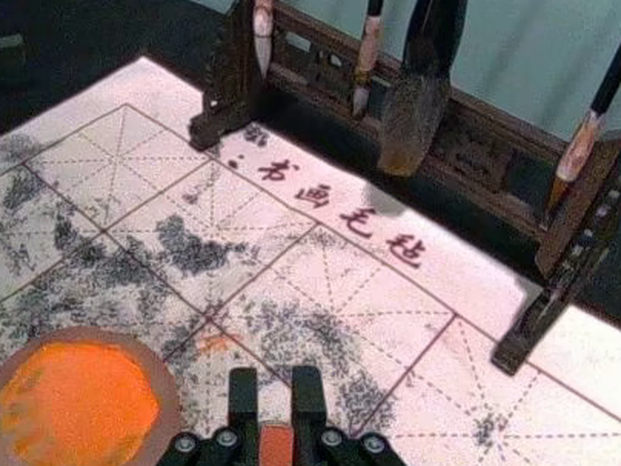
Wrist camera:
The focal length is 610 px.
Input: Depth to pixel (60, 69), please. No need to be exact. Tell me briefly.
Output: The range from the camera to pixel (60, 69) is 50 centimetres.
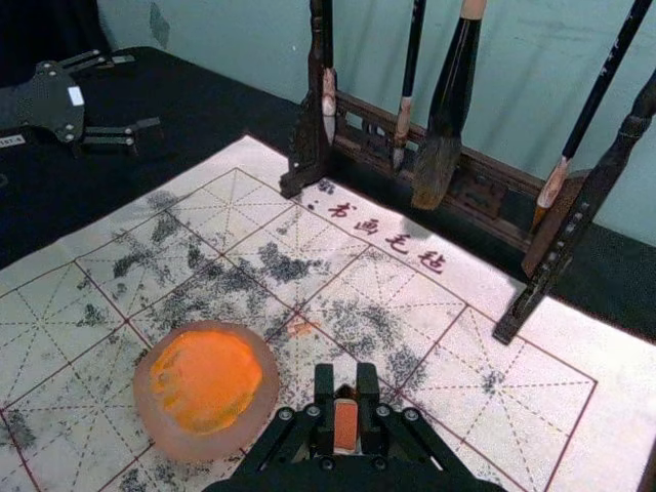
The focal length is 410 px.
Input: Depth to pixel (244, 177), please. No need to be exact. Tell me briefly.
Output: The range from the camera to pixel (244, 177) is 46 centimetres.
